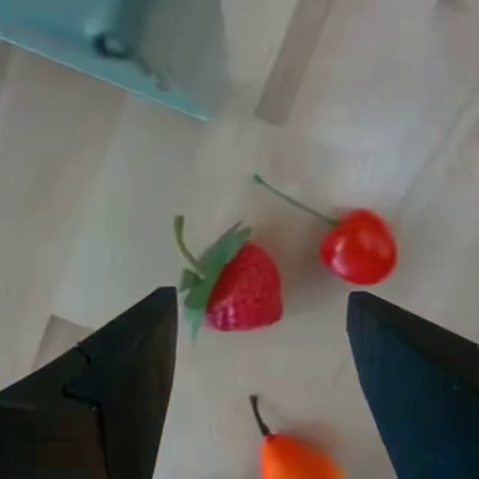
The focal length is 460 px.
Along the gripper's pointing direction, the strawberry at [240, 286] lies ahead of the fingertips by 1.3 inches.
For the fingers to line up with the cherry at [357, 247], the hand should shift 1.3 inches to the right.
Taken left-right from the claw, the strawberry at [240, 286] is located 0.2 inches to the left.
